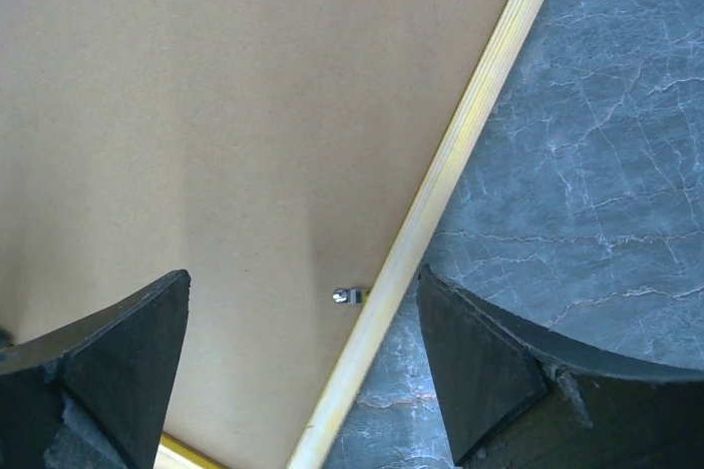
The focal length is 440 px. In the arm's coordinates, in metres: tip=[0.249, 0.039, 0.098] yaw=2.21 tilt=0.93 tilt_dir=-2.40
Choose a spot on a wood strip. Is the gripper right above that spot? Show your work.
Wood strip: at (495, 62)
Going straight down, the gripper lands at: (326, 266)
Gap right in the picture ≈ 0.088 m
Gap up in the picture ≈ 0.105 m
Picture right, in the arm's axes = (cos(yaw), sin(yaw)) = (cos(2.21), sin(2.21)) = (-0.597, 0.803)
Picture up, in the arm's axes = (-sin(yaw), cos(yaw)) = (-0.803, -0.597)
Move = gap right · picture right + gap up · picture up = 0.088 · (-0.597, 0.803) + 0.105 · (-0.803, -0.597) = (-0.137, 0.008) m
Goal = tip + move = (0.249, 0.039) + (-0.137, 0.008) = (0.112, 0.047) m
Length of the move = √((-0.137)² + 0.008²) = 0.137 m
Lined up (within 0.02 m)? 0.137 ≥ 0.02, so no
